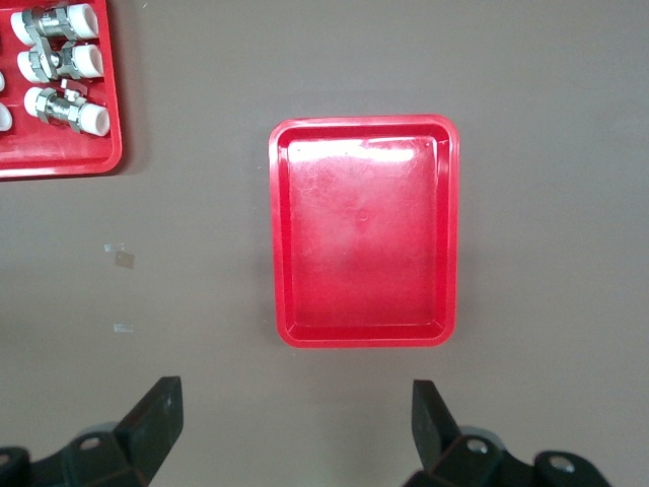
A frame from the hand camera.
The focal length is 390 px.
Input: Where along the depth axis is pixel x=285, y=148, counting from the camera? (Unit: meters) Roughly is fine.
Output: 0.57 m
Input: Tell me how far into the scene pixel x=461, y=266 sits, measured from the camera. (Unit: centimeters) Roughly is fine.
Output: 59 cm
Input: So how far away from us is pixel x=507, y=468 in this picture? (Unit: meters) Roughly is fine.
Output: 0.10 m
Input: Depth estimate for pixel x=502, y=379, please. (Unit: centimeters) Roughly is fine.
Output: 61 cm
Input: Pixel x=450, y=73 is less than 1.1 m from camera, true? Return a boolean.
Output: true
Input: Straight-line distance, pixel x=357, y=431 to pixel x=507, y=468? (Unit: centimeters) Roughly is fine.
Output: 59 cm
